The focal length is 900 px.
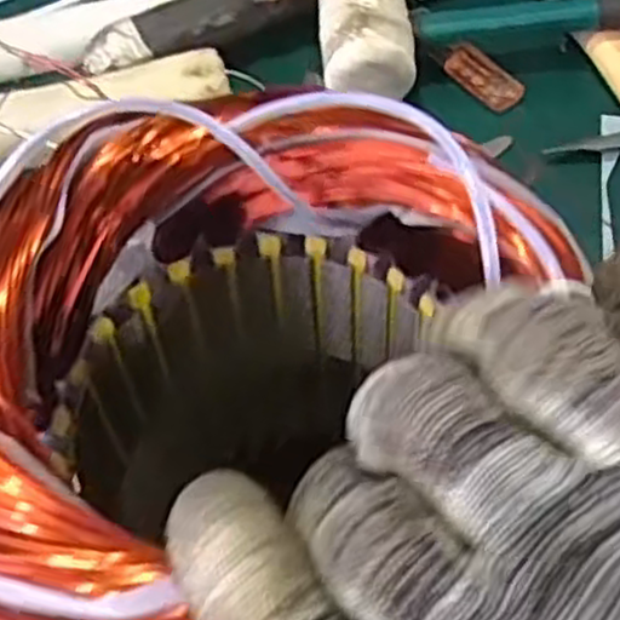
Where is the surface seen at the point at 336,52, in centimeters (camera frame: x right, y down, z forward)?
(1.3, -12.8, 44.5)

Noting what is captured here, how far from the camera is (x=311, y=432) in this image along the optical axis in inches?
12.82

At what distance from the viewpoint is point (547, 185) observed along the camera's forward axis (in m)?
0.45

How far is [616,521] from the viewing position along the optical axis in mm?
142

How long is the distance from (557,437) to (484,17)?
0.37 meters

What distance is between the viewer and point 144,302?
9.33 inches

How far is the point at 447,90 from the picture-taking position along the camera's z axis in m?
0.48

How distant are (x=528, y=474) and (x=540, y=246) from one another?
2.50 inches

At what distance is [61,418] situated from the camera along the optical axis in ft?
0.72

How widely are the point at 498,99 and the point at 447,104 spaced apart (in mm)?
28

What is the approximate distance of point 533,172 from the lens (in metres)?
0.45

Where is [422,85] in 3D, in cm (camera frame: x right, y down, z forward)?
(6.1, -12.2, 48.2)

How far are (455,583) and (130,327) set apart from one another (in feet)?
0.41

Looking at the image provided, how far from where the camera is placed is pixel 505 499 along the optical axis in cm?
14.1

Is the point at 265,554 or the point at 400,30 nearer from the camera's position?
the point at 265,554

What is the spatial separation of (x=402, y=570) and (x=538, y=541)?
2.1cm

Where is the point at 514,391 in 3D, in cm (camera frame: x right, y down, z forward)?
(3.3, 1.3, 14.5)

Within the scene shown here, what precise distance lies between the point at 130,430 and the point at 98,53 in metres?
0.27

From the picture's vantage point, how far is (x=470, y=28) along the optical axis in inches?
18.39
